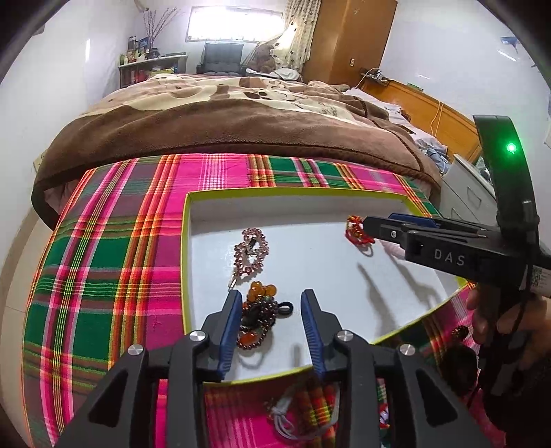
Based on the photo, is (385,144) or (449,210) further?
(449,210)

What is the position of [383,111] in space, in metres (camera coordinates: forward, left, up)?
(1.062, -0.722, 0.852)

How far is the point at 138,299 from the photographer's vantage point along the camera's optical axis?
13.4 cm

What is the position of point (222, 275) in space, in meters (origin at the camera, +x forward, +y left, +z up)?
(0.163, 0.040, -0.027)

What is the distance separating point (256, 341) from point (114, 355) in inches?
4.11

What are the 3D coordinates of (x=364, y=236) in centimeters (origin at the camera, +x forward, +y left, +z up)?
(20.7, -9.5, 0.5)

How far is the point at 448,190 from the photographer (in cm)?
76.0

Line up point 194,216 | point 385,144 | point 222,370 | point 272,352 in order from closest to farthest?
point 222,370 → point 272,352 → point 194,216 → point 385,144

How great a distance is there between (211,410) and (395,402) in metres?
0.106

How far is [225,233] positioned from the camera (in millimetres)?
191

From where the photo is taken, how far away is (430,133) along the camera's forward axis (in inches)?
42.29

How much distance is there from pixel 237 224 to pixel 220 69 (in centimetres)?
251.7

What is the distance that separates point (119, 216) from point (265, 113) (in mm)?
625

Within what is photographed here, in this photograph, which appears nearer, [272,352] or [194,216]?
[272,352]

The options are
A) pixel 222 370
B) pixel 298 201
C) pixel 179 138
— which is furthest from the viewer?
pixel 179 138

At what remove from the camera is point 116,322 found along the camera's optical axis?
117 millimetres

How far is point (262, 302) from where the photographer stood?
13.3 centimetres

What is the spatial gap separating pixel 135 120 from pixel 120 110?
9.2 cm

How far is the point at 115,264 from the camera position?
0.147 metres

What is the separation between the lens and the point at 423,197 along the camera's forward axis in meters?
0.340

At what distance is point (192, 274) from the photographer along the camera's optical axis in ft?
0.519

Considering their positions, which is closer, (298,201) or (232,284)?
(232,284)

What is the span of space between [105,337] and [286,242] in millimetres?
177
